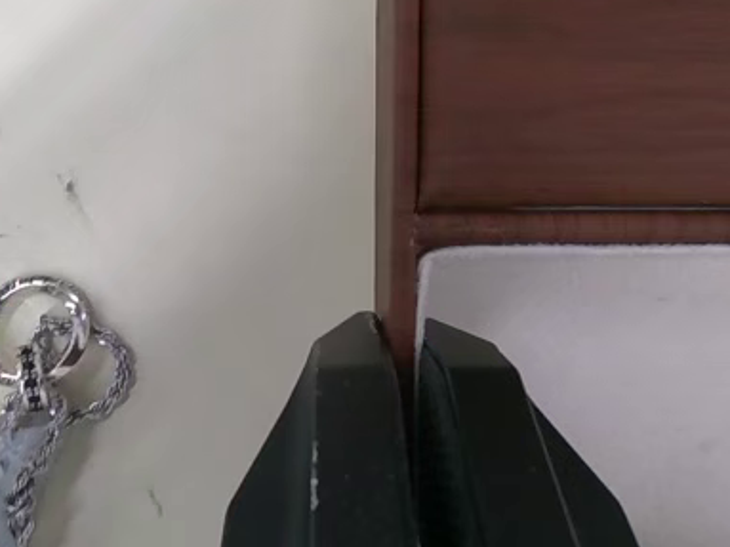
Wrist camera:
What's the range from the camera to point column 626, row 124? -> 0.086 m.
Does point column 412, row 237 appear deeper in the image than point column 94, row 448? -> No.
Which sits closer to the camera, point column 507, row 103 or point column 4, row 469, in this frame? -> Point column 507, row 103.
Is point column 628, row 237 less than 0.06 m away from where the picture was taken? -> No.
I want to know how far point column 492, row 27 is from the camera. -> 0.084 m.
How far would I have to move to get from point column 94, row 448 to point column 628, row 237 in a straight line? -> 0.090 m.
